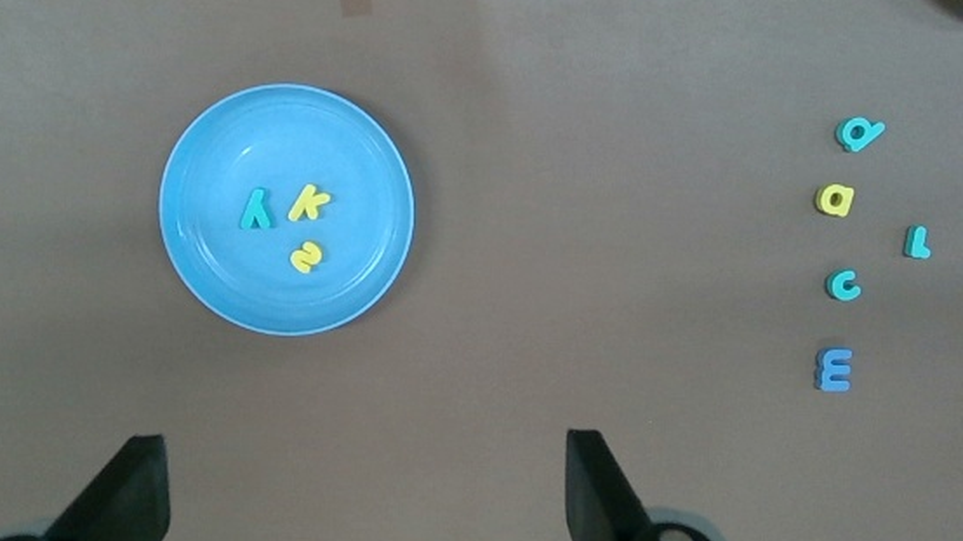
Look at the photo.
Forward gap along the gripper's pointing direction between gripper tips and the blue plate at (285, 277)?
~380 mm
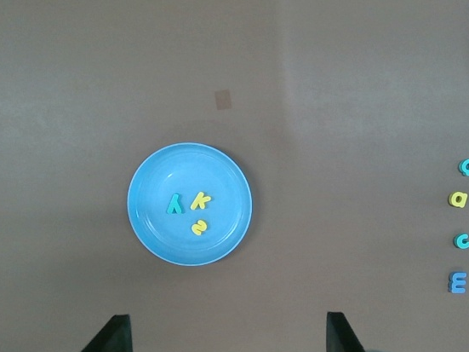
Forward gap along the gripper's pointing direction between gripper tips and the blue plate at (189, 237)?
~380 mm
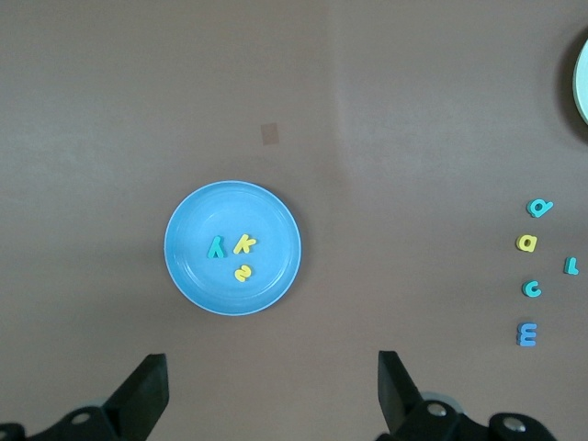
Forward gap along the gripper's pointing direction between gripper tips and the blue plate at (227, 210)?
~368 mm
